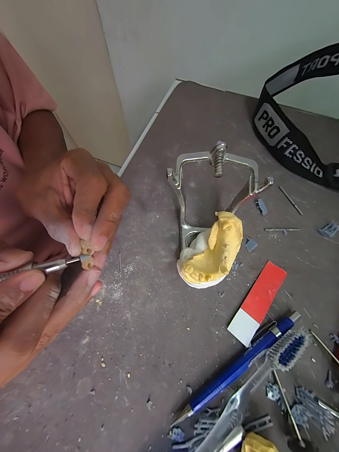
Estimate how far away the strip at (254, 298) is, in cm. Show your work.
Edges: (277, 266), (237, 338)
True span parallel to the image plane ≈ 8.2 cm
Span in the image = √((277 − 237)² + (338 − 266)²) = 82 px
Focal length ≈ 150 px
Distance = focal length × true span ÷ span in the image = 150 × 8.2 ÷ 82 = 15.0 cm
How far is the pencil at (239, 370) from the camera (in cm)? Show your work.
Edges: (170, 426), (299, 313)
True span parallel to the image plane ≈ 14.8 cm
Span in the image = √((299 − 170)² + (426 − 313)²) = 171 px
Distance = focal length × true span ÷ span in the image = 150 × 14.8 ÷ 171 = 13.0 cm
